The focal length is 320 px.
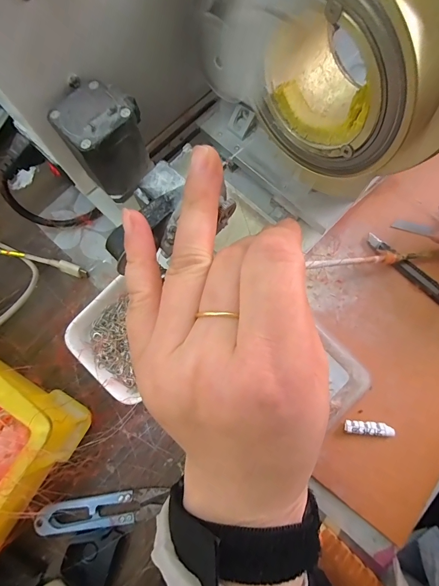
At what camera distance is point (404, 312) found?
0.26 m

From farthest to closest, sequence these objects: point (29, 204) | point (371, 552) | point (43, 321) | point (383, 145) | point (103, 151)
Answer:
1. point (29, 204)
2. point (43, 321)
3. point (371, 552)
4. point (103, 151)
5. point (383, 145)

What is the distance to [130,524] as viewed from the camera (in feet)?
0.75

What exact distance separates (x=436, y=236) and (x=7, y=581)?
0.40m

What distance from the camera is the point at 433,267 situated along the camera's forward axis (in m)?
0.28

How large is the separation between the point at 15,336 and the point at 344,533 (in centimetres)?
30.3

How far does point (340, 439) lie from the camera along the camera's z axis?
0.781ft

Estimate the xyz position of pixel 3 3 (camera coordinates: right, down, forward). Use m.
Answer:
(-0.104, -0.139, 0.151)

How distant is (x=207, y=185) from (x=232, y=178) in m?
0.17

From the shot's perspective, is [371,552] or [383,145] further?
[371,552]

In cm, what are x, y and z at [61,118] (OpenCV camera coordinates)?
(-9.7, -10.6, 19.2)

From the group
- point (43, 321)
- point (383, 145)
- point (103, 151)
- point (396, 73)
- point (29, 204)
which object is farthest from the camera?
point (29, 204)

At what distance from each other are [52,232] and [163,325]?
0.23 metres

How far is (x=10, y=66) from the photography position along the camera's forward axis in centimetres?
17.0

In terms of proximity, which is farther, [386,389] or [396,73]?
[386,389]

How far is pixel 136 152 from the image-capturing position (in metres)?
0.22

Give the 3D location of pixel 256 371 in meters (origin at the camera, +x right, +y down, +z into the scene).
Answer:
(0.011, 0.024, 0.098)

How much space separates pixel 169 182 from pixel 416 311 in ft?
0.75

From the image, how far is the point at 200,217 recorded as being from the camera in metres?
0.12

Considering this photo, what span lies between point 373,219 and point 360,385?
0.15 m

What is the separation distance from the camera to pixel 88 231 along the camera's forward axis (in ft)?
0.96

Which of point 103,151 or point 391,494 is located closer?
point 103,151

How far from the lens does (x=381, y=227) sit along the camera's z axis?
28.5 cm
